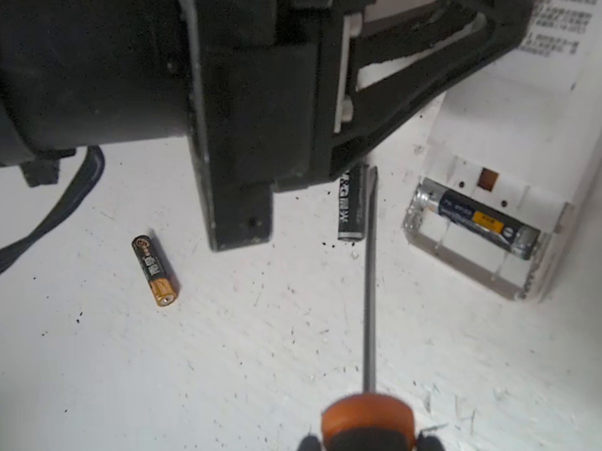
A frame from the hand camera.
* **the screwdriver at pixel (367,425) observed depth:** 88 mm
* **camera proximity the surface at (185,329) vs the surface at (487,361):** the surface at (487,361)
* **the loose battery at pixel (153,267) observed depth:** 276 mm
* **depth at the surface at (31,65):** 96 mm
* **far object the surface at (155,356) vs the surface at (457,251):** the surface at (155,356)
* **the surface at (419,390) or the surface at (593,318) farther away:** the surface at (419,390)
